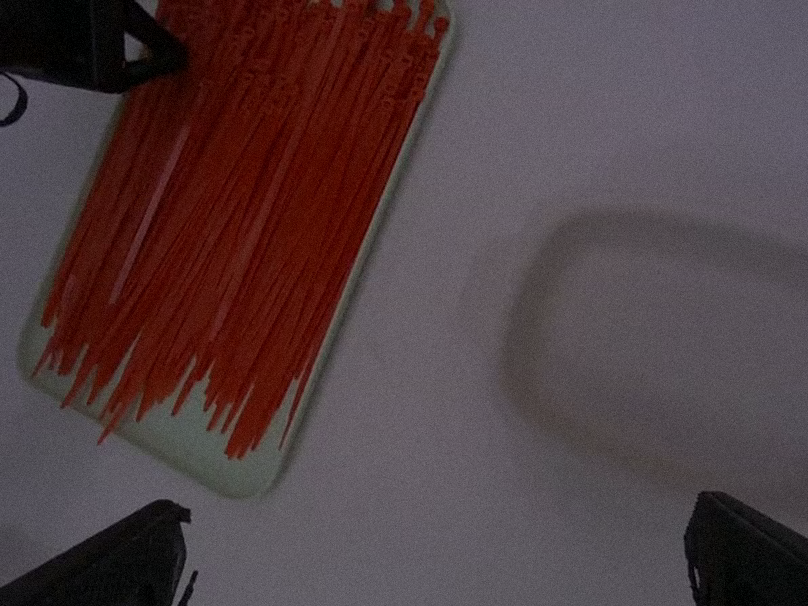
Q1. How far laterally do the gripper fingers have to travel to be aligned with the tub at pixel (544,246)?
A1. 5.7 centimeters to the right

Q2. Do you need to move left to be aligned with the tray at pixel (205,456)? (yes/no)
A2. yes

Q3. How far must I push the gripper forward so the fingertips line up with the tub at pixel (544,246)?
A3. 21.1 centimeters

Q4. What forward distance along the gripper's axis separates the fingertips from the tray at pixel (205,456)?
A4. 22.5 centimeters

